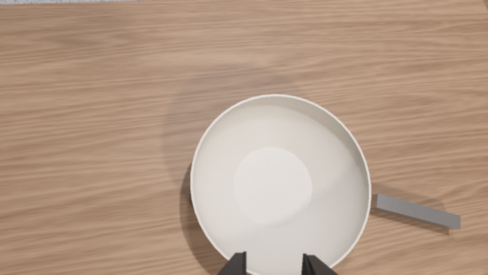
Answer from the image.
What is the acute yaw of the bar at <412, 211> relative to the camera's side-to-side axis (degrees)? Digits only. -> 13
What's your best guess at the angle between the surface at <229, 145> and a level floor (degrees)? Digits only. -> 34
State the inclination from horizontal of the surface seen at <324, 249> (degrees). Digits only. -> 48
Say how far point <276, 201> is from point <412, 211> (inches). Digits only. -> 3.7
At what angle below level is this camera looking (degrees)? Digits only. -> 71
